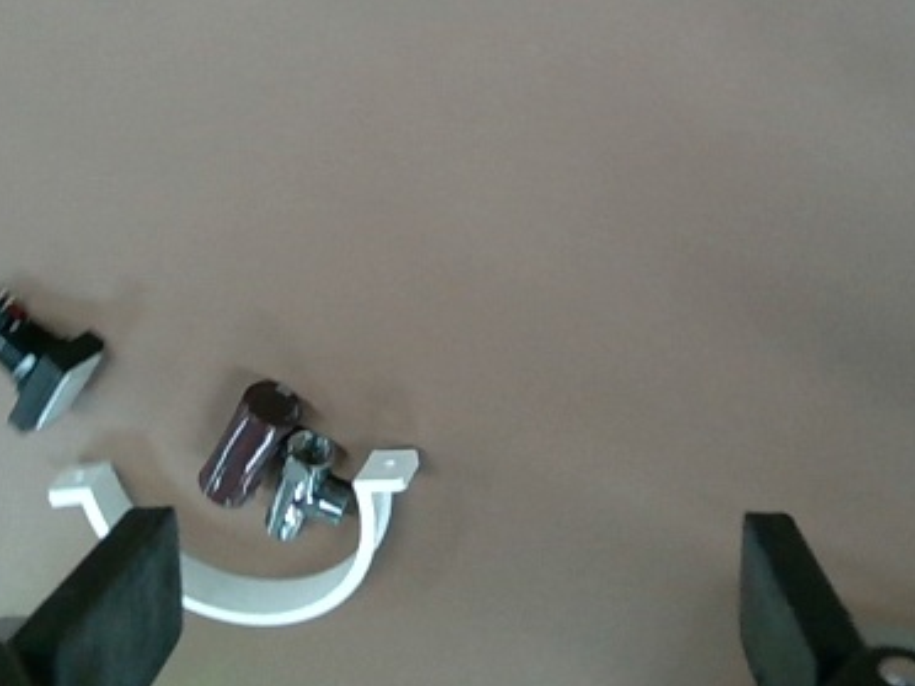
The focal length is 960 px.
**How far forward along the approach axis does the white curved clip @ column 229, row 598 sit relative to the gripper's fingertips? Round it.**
about 33 centimeters

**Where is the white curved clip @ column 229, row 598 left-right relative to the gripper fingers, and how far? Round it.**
15 centimeters left

